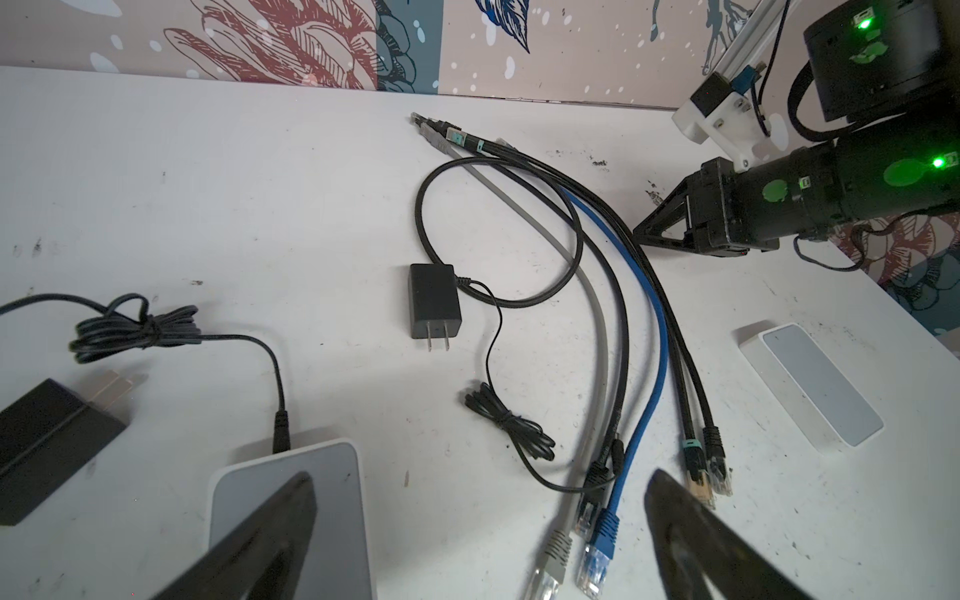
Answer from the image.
If an ultrasonic sensor beside the lens pinged both, which echo would return first: the black power adapter or the white switch?
the white switch
Trimming the picture from its left side, which would disappear sooner: the blue plug @ (595, 564) or the white switch?
the white switch
If the arm on the image's left takes whichever of the two is further left, which does it take, the black power adapter or the blue plug @ (595, 564)?
the black power adapter
In a top-bottom mirrored copy of this photo, which side shows the white switch, left or right?
left
Relative to the white switch, does the black power adapter belong to the foreground or the background of the shot?
the background
